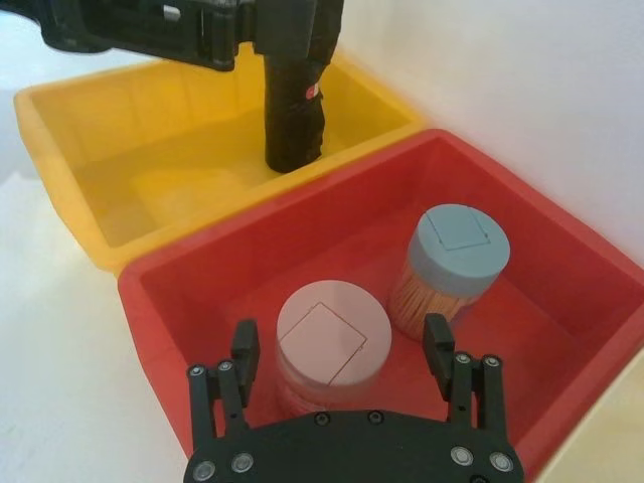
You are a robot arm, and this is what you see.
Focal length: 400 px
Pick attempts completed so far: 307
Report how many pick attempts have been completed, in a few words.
307 pick attempts
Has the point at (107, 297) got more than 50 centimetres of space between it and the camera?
no
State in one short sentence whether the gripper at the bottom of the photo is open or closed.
The gripper is open.
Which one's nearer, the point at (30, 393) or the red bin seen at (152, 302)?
the red bin seen at (152, 302)
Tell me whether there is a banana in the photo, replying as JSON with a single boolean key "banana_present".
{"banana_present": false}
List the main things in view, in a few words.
red bin, yellow bin, two lidded containers, black robot parts
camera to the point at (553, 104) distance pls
24.1 centimetres
